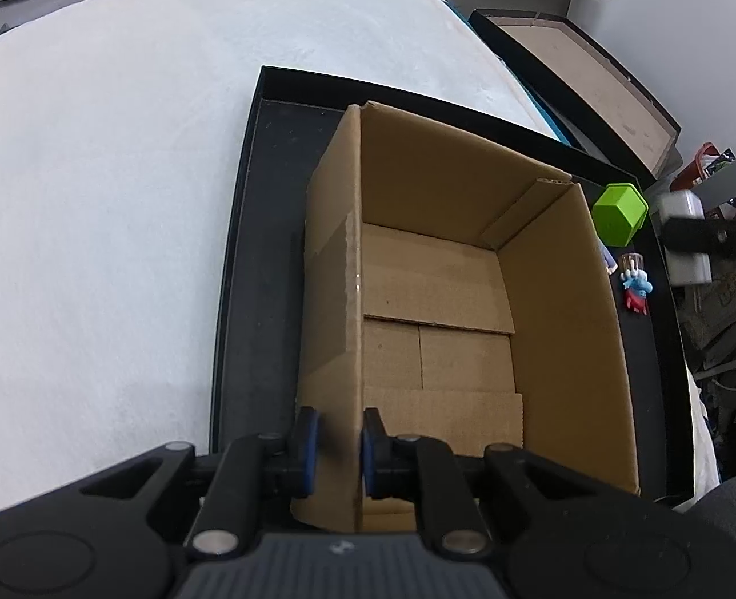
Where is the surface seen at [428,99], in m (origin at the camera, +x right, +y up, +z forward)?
(0.054, 0.170, 0.332)

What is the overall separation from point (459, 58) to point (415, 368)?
37.3 centimetres

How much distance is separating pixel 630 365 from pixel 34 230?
497mm

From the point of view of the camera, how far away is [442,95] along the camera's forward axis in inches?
15.33

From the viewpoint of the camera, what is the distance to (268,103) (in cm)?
31.8

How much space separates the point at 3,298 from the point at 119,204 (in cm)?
10.0

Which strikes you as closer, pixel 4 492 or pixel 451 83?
pixel 4 492

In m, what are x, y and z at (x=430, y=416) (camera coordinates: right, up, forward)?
(0.037, -0.067, 0.237)

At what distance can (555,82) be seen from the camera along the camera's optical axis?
488mm

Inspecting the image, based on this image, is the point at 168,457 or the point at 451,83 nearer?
the point at 168,457

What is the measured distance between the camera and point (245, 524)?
6.1cm

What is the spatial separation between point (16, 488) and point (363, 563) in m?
0.232

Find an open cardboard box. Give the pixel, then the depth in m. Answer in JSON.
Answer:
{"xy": [437, 301], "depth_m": 0.270}

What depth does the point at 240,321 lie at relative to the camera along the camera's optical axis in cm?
24.2

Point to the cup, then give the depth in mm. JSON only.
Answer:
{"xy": [620, 213], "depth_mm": 349}

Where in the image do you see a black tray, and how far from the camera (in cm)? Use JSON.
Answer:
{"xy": [254, 256], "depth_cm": 26.1}

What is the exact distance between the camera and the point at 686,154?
689 mm

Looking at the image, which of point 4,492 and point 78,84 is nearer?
point 4,492

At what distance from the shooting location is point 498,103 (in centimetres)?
41.5

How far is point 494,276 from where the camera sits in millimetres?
294
